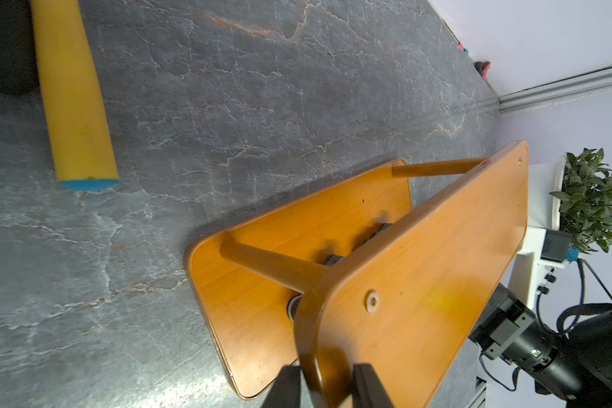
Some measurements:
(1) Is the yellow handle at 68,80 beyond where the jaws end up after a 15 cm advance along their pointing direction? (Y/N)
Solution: N
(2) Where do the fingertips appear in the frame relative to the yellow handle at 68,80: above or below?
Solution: below
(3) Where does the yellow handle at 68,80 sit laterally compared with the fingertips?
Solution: left 12.3 cm
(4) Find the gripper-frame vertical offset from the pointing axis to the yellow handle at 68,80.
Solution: up 9.2 cm
